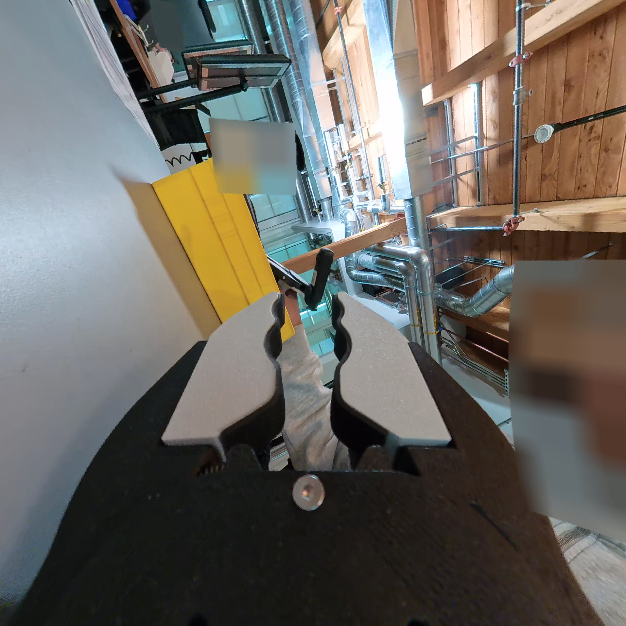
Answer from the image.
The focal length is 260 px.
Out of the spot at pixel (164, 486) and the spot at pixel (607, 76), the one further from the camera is the spot at pixel (607, 76).
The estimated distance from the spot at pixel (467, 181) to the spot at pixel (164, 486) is 377.0 centimeters.
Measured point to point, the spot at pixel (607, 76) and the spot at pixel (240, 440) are 304.4 centimeters apart.
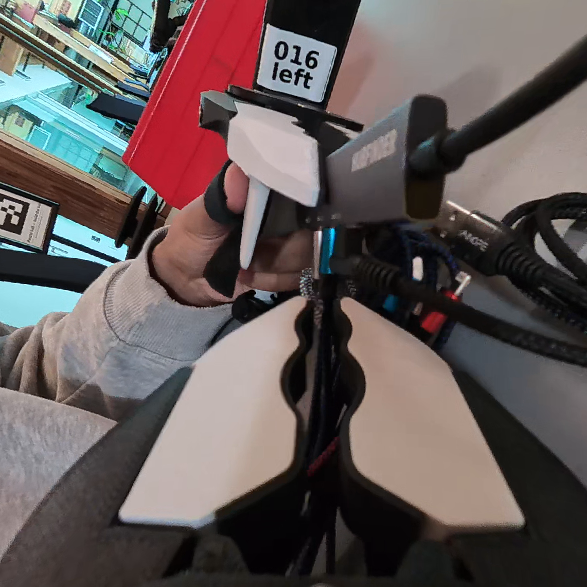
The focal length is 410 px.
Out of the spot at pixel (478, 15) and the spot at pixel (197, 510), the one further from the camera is the spot at pixel (478, 15).
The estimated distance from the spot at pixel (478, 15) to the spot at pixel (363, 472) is 25.6 centimeters.
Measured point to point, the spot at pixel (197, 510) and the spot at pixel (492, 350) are 11.3 centimeters apart.
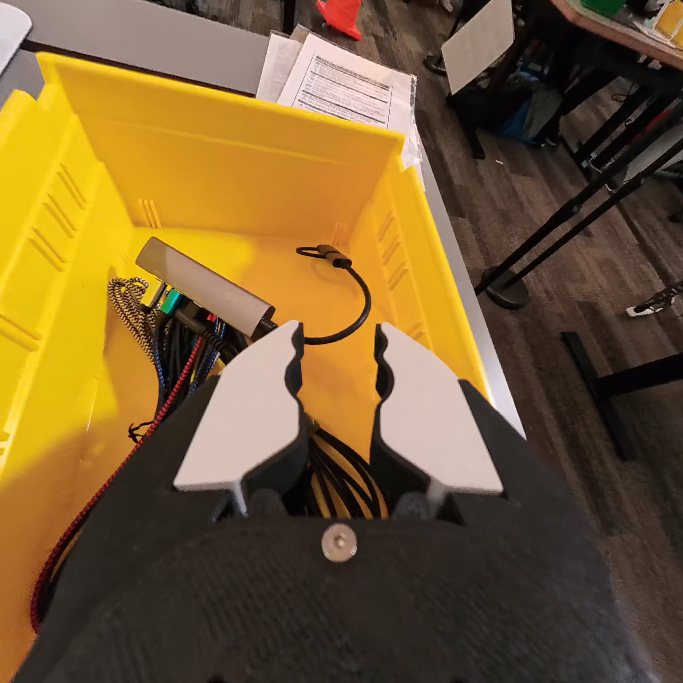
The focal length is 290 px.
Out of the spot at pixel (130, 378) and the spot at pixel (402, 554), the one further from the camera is the spot at pixel (130, 378).
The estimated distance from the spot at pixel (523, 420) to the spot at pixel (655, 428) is 68.4 centimeters.
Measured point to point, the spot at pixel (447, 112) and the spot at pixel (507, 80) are 38.2 centimeters apart.
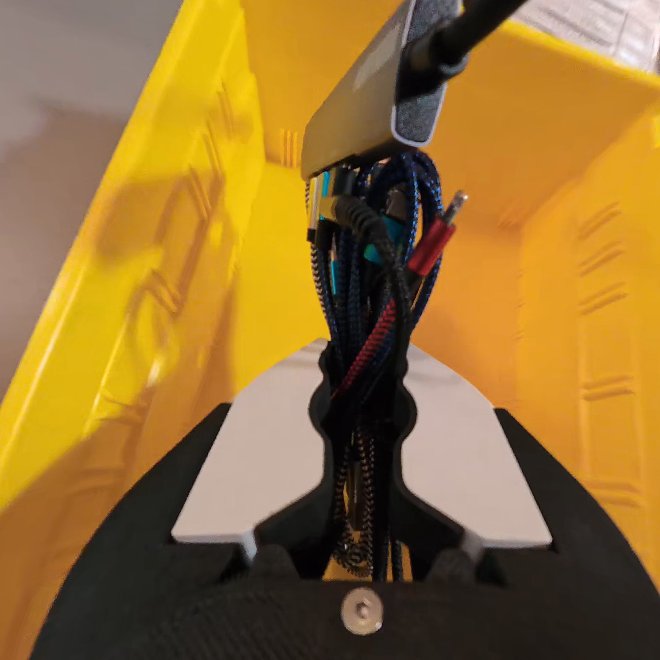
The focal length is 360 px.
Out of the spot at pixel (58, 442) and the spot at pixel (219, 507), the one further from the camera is the spot at pixel (58, 442).
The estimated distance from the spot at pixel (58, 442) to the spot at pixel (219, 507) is 6.6 centimeters.
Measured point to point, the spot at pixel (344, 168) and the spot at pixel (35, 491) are 11.9 centimeters apart.
